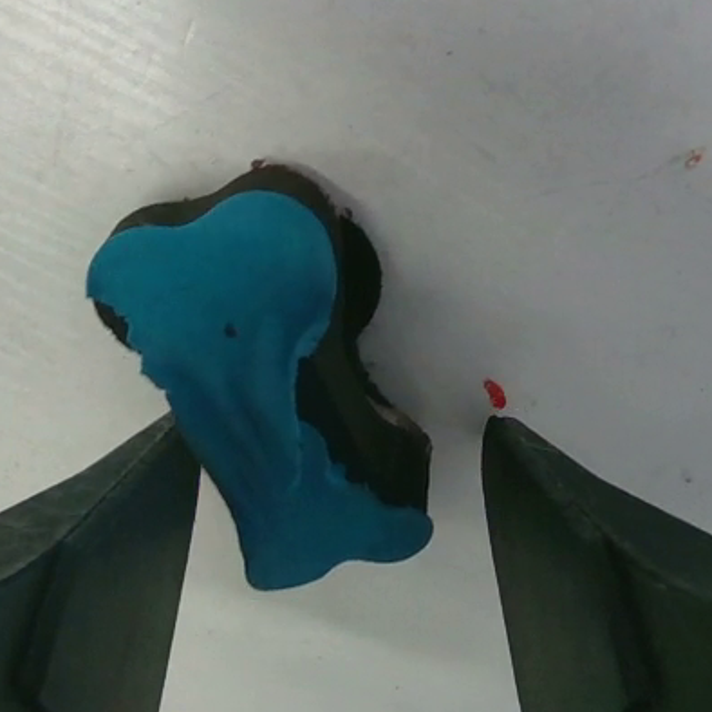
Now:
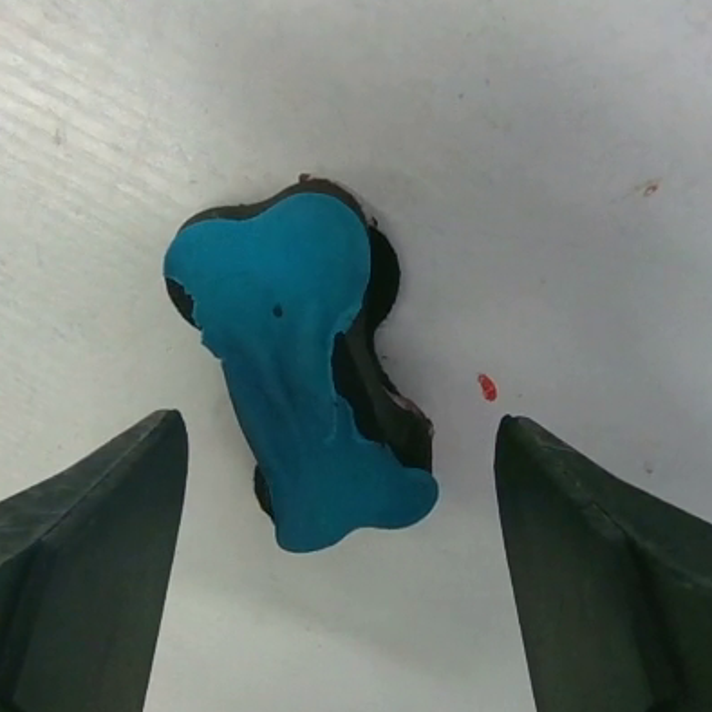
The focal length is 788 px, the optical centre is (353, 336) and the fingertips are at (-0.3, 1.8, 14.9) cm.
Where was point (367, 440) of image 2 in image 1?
[344, 478]
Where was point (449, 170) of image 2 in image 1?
[437, 145]
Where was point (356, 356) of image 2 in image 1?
[329, 377]
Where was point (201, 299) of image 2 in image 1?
[136, 320]
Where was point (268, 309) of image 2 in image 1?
[218, 330]
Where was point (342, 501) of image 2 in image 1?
[323, 535]
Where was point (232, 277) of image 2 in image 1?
[170, 294]
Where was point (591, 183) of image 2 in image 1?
[618, 154]
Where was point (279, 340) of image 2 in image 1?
[233, 364]
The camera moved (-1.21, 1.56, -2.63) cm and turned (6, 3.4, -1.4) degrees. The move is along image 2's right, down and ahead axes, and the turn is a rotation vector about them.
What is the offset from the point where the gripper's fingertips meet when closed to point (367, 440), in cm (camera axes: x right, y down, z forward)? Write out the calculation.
In image 1: (344, 478)
Lens distortion: small
Without the rotation = (344, 478) rotated by (-6, -3.4, 1.4) degrees = (292, 565)
Disparity in y = 565 − 440 = 125 px
Pixels from centre = 565 − 336 = 229 px
Depth = (focal length × move down − pixels from centre × move ahead) ÷ disparity = (788 × 1.56 − 229 × (-2.63)) ÷ 125 = (1229.28 − (-602.27)) ÷ 125 = 1831.55 ÷ 125 = 14.7 cm
Right of the camera = (x − centre x) × depth ÷ focal length = (367 − 353) × 14.7 ÷ 788 = 0.3 cm
Down from the camera = (y − centre y) × depth ÷ focal length = (440 − 336) × 14.7 ÷ 788 = 1.9 cm
From the fingertips = (right, down, depth) − fingertips = (0.3, 1.9, 14.7) − (-0.3, 1.8, 14.9) = (0.6, 0.1, -0.2) cm
Between the fingers? yes
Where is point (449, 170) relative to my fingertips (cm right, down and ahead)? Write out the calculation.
In image 1: (437, 145)
Lens distortion: small
Without the rotation = (437, 145) rotated by (-6, -3.4, 1.4) degrees = (392, 233)
Disparity in y = 233 − 170 = 63 px
Pixels from centre = 233 − 336 = -103 px
Depth = (focal length × move down − pixels from centre × move ahead) ÷ disparity = (788 × 1.56 − (-103) × (-2.63)) ÷ 63 = (1229.28 − 270.89) ÷ 63 = 958.39 ÷ 63 = 15.2 cm
Right of the camera = (x − centre x) × depth ÷ focal length = (449 − 353) × 15.2 ÷ 788 = 1.9 cm
Down from the camera = (y − centre y) × depth ÷ focal length = (170 − 336) × 15.2 ÷ 788 = -3.2 cm
From the fingertips = (right, down, depth) − fingertips = (1.9, -3.2, 15.2) − (-0.3, 1.8, 14.9) = (2.2, -5.0, 0.3) cm
Between the fingers? no
